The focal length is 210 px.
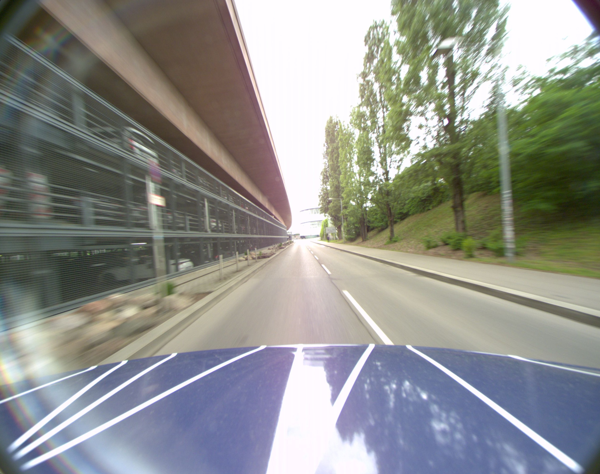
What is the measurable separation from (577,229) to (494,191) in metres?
9.62

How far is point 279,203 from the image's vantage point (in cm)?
5109

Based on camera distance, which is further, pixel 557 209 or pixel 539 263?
pixel 557 209

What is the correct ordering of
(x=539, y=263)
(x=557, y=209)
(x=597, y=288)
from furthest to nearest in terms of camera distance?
(x=557, y=209)
(x=539, y=263)
(x=597, y=288)

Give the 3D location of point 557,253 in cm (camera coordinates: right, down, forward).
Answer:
(1015, 54, 833)

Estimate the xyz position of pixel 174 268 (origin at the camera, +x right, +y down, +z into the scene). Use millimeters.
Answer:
(-6745, 1541, 11244)

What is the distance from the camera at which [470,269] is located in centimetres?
809

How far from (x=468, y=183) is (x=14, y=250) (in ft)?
57.5

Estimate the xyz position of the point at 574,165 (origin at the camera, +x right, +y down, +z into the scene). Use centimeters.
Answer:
(1208, -327, 931)

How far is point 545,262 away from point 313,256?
12825 mm

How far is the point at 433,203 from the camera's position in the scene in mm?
24164

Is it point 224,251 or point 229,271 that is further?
point 224,251

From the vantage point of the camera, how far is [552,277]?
240 inches

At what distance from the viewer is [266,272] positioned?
35.2 feet

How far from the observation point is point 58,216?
553 cm

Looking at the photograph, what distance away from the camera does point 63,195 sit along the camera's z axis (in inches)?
206

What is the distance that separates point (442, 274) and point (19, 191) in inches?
459

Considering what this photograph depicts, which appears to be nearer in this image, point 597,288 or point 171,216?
point 597,288

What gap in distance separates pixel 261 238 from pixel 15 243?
81.8 ft

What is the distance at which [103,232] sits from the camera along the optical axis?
6.21 meters

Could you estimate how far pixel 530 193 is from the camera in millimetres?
9736

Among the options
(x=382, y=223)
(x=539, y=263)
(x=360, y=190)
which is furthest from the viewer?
(x=382, y=223)

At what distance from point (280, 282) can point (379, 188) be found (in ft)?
59.4
